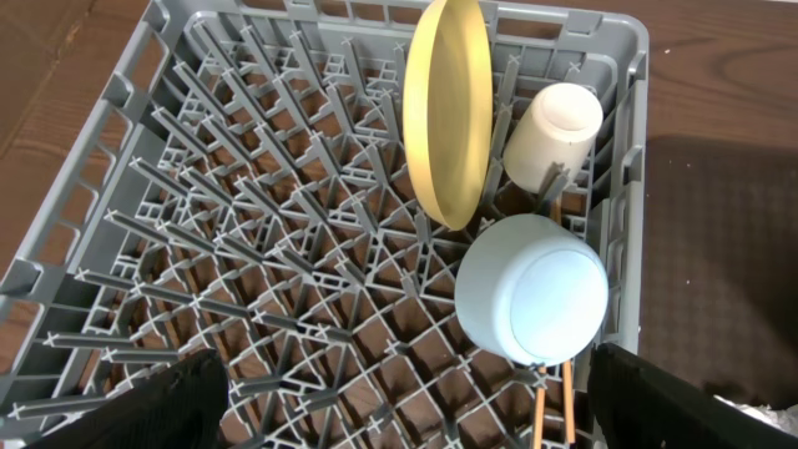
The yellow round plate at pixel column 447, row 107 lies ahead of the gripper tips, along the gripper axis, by 281 millimeters.
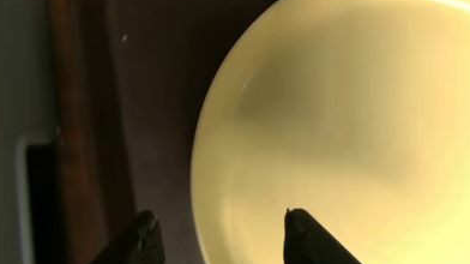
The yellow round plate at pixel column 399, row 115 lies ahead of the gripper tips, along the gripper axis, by 80 millimeters.
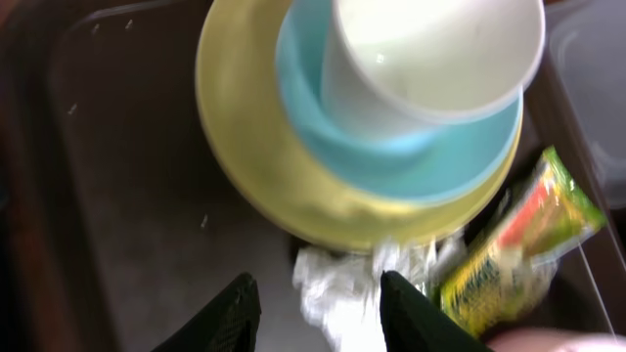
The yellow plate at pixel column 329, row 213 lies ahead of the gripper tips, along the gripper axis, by 74 millimeters.
